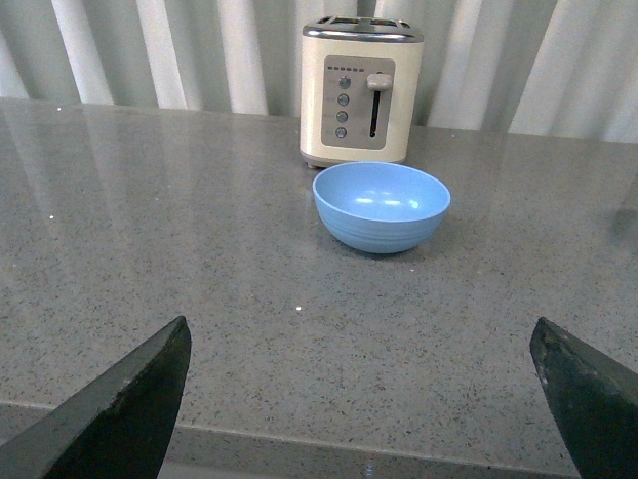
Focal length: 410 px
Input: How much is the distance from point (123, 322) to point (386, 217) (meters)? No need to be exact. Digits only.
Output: 0.28
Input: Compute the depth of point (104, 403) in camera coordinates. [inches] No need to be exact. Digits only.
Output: 3
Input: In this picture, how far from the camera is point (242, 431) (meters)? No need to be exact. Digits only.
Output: 0.24
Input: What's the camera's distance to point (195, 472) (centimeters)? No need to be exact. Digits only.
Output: 25
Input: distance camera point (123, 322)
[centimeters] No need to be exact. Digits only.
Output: 31
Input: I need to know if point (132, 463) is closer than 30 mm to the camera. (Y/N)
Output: N
